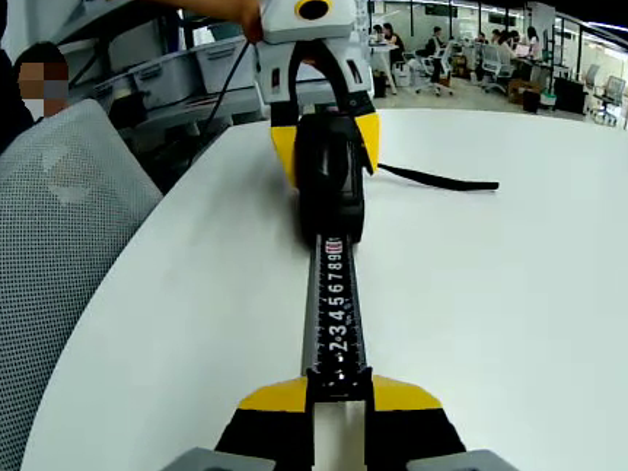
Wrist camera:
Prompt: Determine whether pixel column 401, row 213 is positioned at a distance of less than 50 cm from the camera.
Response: Yes

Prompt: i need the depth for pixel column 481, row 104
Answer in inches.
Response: Close to 134.9 in.

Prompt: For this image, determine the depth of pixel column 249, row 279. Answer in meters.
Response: Somewhere near 0.211 m.

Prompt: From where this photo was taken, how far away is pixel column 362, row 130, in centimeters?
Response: 23.9 cm, roughly.

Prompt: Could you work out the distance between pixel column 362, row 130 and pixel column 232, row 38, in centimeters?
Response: approx 113.7 cm

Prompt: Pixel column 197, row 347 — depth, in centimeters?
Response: Looks like 16.7 cm.

